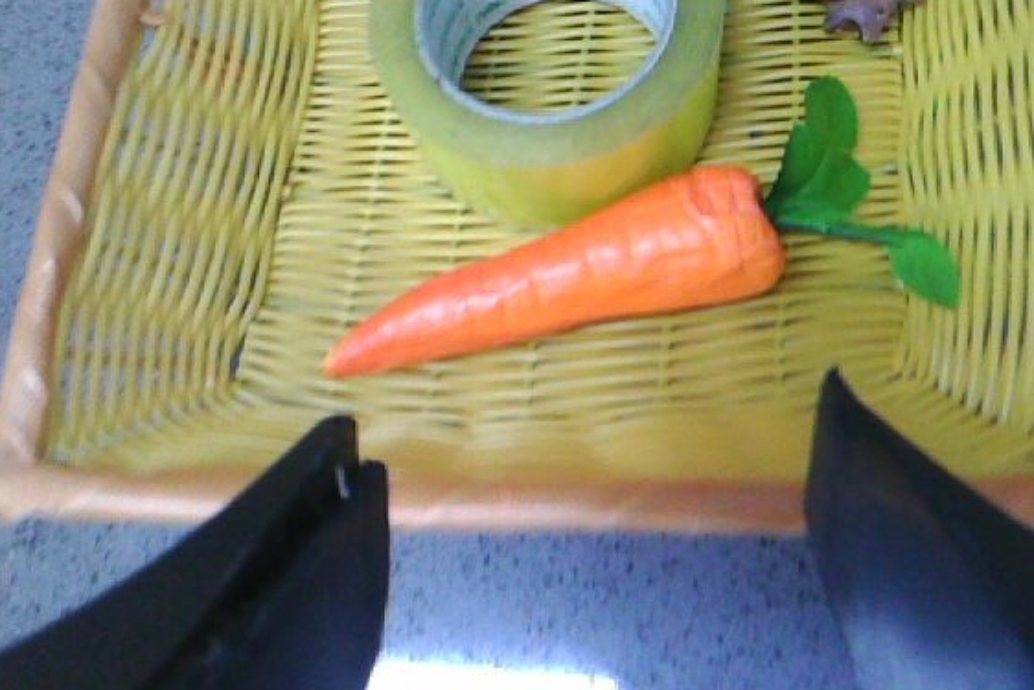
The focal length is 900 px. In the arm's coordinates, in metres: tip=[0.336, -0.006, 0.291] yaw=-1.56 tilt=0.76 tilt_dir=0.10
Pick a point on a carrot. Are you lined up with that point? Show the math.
Carrot: pixel (692, 240)
Going straight down, the gripper lands at: (634, 534)
Error right in the picture ≈ 0.020 m
Error up in the picture ≈ 0.081 m
Picture right, in the arm's axes = (cos(yaw), sin(yaw)) = (cos(-1.56), sin(-1.56)) = (0.011, -1.000)
Picture up, in the arm's axes = (-sin(yaw), cos(yaw)) = (1.000, 0.011)
Move = error right × picture right + error up × picture up = 0.020 × (0.011, -1.000) + 0.081 × (1.000, 0.011) = (0.081, -0.019) m
Target = tip + move = (0.336, -0.006) + (0.081, -0.019) = (0.417, -0.025) m
Length of the move = √(0.081² + (-0.019)²) = 0.083 m
Lined up (within 0.02 m)? 0.083 ≥ 0.02, so no
